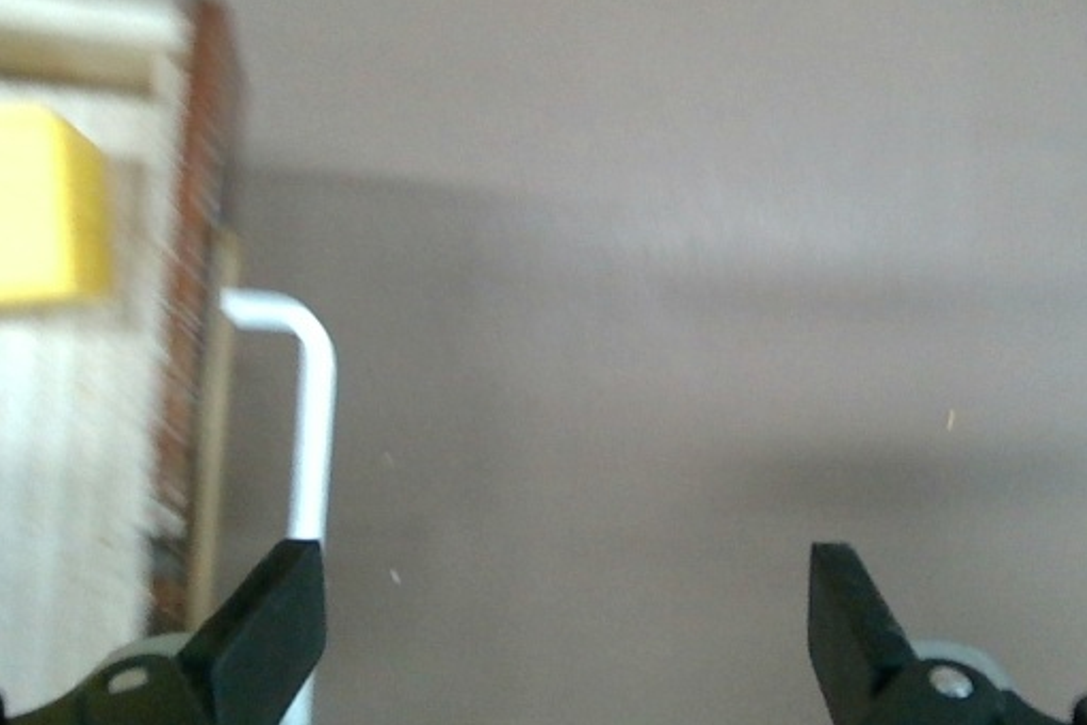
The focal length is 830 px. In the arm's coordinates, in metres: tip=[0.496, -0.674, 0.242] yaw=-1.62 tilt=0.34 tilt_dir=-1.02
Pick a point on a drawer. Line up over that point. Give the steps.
Drawer: at (37, 457)
Spot straight below the gripper: (457, 453)
Offset right in the picture ≈ -0.157 m
Offset up in the picture ≈ 0.012 m
Picture right, in the arm's axes = (cos(yaw), sin(yaw)) = (cos(-1.62), sin(-1.62)) = (-0.049, -0.999)
Picture up, in the arm's axes = (-sin(yaw), cos(yaw)) = (0.999, -0.049)
Move = offset right × picture right + offset up × picture up = -0.157 × (-0.049, -0.999) + 0.012 × (0.999, -0.049) = (0.020, 0.156) m
Goal = tip + move = (0.496, -0.674) + (0.020, 0.156) = (0.516, -0.518) m
Distance to move = √(0.020² + 0.156²) = 0.157 m
Already lined up (within 0.02 m)? 0.157 ≥ 0.02, so no
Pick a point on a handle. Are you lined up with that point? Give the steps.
Handle: at (310, 391)
Spot straight below the gripper: (457, 453)
Offset right in the picture ≈ -0.068 m
Offset up in the picture ≈ 0.032 m
Picture right, in the arm's axes = (cos(yaw), sin(yaw)) = (cos(-1.62), sin(-1.62)) = (-0.049, -0.999)
Picture up, in the arm's axes = (-sin(yaw), cos(yaw)) = (0.999, -0.049)
Move = offset right × picture right + offset up × picture up = -0.068 × (-0.049, -0.999) + 0.032 × (0.999, -0.049) = (0.035, 0.066) m
Goal = tip + move = (0.496, -0.674) + (0.035, 0.066) = (0.531, -0.608) m
Distance to move = √(0.035² + 0.066²) = 0.075 m
Lined up (within 0.02 m)? 0.075 ≥ 0.02, so no
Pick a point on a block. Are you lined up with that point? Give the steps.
Block: at (7, 207)
Spot straight below the gripper: (457, 453)
Offset right in the picture ≈ -0.153 m
Offset up in the picture ≈ 0.096 m
Picture right, in the arm's axes = (cos(yaw), sin(yaw)) = (cos(-1.62), sin(-1.62)) = (-0.049, -0.999)
Picture up, in the arm's axes = (-sin(yaw), cos(yaw)) = (0.999, -0.049)
Move = offset right × picture right + offset up × picture up = -0.153 × (-0.049, -0.999) + 0.096 × (0.999, -0.049) = (0.103, 0.148) m
Goal = tip + move = (0.496, -0.674) + (0.103, 0.148) = (0.599, -0.526) m
Distance to move = √(0.103² + 0.148²) = 0.180 m
Lined up (within 0.02 m)? 0.180 ≥ 0.02, so no
